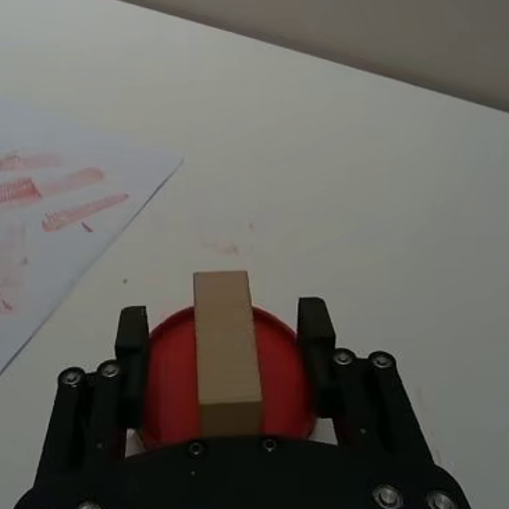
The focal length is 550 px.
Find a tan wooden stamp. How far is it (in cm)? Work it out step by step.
Position in the image: (225, 349)
Endpoints: (196, 354), (257, 351)
Span in the image = √((257 − 196)² + (354 − 351)²) = 61 px
Physical span ≈ 1.7 cm
Distance from the camera = focal length × physical span ÷ span in the image = 550 × 1.7 ÷ 61 = 15.3 cm
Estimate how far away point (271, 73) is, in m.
0.354
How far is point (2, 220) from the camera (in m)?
0.253
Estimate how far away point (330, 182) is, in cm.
28.1
